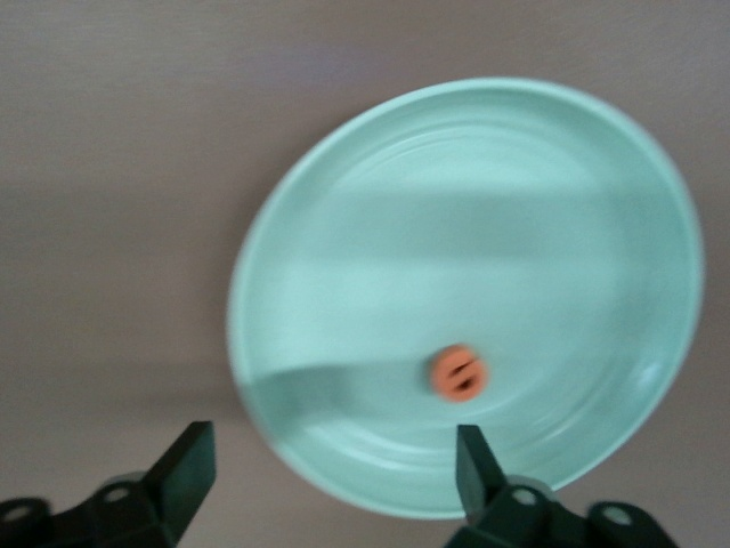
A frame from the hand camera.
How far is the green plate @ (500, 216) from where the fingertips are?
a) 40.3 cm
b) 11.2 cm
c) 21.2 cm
b) 11.2 cm
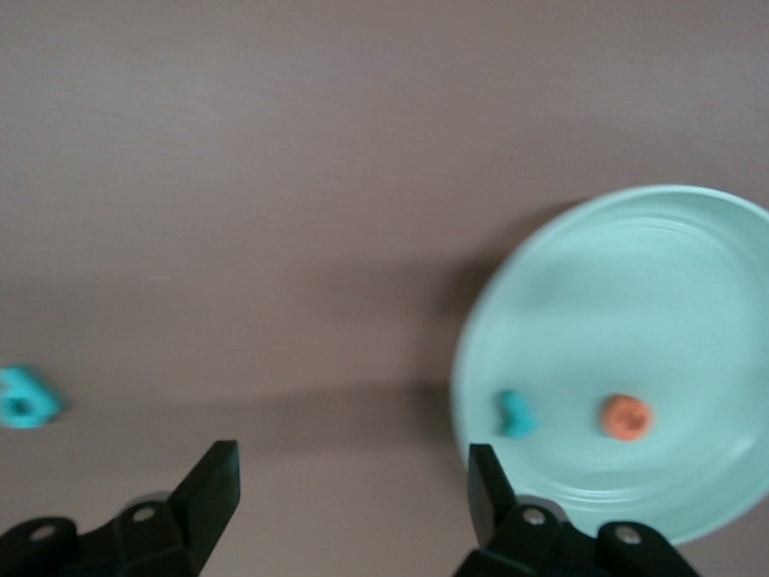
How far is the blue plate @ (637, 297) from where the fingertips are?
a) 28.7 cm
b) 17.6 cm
b) 17.6 cm
